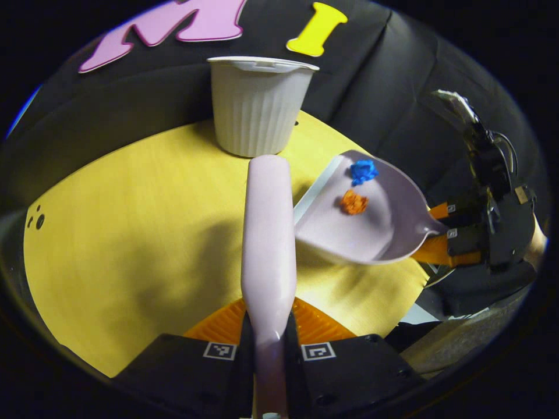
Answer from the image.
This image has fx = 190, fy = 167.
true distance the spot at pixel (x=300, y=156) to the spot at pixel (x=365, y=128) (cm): 49.3
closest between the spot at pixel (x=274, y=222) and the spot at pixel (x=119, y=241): spot at pixel (x=274, y=222)
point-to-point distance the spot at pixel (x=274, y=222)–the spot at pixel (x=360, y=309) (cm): 22.7
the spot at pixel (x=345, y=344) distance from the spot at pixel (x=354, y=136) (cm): 86.3
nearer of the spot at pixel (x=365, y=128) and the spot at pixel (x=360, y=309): spot at pixel (x=360, y=309)
